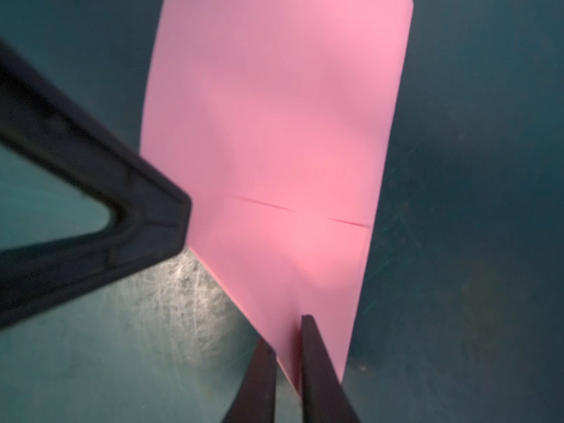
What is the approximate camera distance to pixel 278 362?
0.370 ft

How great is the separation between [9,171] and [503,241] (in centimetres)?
24.0

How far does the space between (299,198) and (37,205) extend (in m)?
0.13

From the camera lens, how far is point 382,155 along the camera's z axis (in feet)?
0.37

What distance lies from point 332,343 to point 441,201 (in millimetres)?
82

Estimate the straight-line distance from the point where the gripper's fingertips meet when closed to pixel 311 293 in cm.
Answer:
2.3

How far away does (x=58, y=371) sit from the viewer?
11.7 cm

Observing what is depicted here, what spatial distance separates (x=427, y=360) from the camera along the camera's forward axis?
116mm

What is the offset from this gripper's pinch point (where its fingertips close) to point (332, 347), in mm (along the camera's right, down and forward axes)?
(25, 15, 18)

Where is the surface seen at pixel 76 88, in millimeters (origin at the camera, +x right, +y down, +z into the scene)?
(-100, -56, 112)

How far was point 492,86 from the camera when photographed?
11.2 cm

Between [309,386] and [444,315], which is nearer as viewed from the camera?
[309,386]

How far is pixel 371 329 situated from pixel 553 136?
0.408 ft

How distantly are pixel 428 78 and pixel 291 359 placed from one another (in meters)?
0.14

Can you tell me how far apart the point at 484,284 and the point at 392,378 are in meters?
0.06

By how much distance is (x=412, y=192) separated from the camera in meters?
0.11

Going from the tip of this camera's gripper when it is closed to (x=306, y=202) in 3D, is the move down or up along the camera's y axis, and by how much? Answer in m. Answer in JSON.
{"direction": "up", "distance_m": 0.049}

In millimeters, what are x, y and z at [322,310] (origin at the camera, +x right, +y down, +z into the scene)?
(19, 42, 114)

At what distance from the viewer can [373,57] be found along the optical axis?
0.11 metres

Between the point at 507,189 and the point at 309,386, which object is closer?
the point at 309,386

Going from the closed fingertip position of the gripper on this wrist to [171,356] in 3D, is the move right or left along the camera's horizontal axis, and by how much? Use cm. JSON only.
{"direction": "left", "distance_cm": 5.2}

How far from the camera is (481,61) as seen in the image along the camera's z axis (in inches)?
4.40

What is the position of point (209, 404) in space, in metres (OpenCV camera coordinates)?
(-0.034, 0.085, 0.117)

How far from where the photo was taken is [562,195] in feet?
0.37

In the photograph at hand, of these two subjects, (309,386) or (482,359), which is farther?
(482,359)
